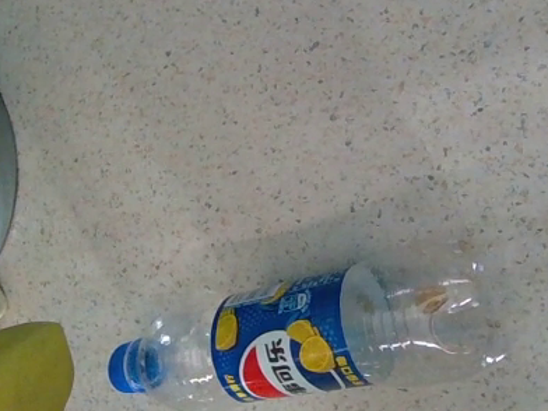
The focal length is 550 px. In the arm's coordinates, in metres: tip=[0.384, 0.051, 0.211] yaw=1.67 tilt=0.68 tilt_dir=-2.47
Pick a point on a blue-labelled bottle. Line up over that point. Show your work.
Blue-labelled bottle: pixel (364, 325)
Going straight down, the gripper lands at: (496, 247)
Error right in the image ≈ -0.055 m
Error up in the image ≈ -0.033 m
Image right, in the arm's axes = (cos(yaw), sin(yaw)) = (cos(1.67), sin(1.67)) = (-0.099, 0.995)
Image up, in the arm's axes = (-sin(yaw), cos(yaw)) = (-0.995, -0.099)
Move = error right × image right + error up × image up = -0.055 × (-0.099, 0.995) + (-0.033) × (-0.995, -0.099) = (0.038, -0.051) m
New position = tip + move = (0.384, 0.051) + (0.038, -0.051) = (0.422, 0.000) m
Distance to move = √(0.038² + (-0.051)²) = 0.064 m
Lined up before the move (within 0.02 m)? 0.064 ≥ 0.02, so no
